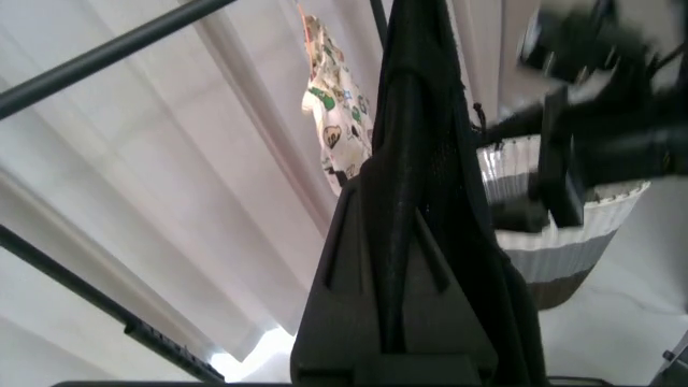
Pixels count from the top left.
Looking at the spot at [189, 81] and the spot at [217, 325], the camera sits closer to the spot at [189, 81].
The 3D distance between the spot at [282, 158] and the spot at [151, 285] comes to 55 cm.
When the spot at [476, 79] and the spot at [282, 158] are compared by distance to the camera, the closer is the spot at [282, 158].
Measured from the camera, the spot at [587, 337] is 102 cm away.
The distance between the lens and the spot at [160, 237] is 100 cm.
